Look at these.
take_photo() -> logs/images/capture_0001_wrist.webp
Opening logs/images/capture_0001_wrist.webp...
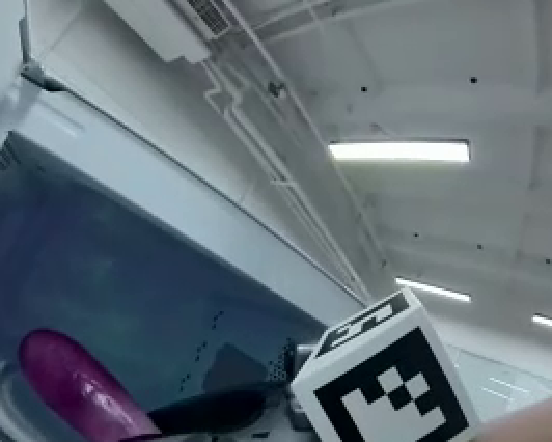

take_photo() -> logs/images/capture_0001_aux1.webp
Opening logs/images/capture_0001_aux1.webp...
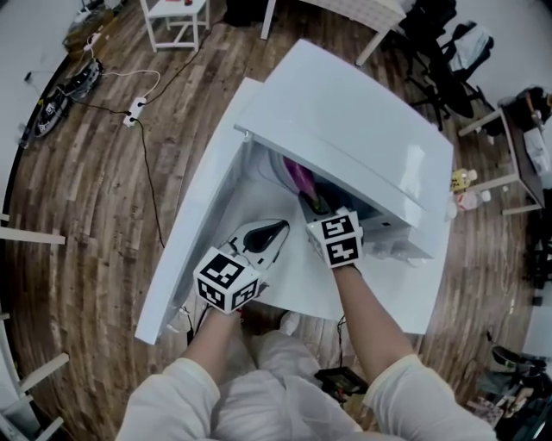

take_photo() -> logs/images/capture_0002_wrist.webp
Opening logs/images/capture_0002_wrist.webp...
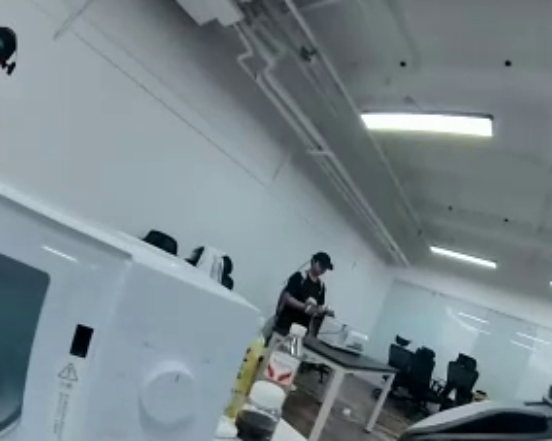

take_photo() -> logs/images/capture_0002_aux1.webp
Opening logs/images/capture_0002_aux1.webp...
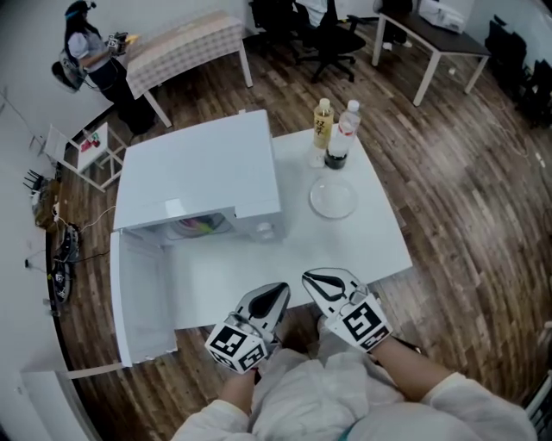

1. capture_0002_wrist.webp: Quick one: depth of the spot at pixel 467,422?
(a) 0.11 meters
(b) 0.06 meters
a
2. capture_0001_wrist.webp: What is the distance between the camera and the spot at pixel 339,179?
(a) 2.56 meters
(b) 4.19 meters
b
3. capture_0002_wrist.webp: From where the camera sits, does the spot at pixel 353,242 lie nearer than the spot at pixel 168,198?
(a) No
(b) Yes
a
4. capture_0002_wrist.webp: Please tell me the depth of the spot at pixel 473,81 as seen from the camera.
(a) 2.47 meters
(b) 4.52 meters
a
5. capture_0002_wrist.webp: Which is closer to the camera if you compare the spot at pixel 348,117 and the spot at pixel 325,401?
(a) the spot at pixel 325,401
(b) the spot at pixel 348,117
a
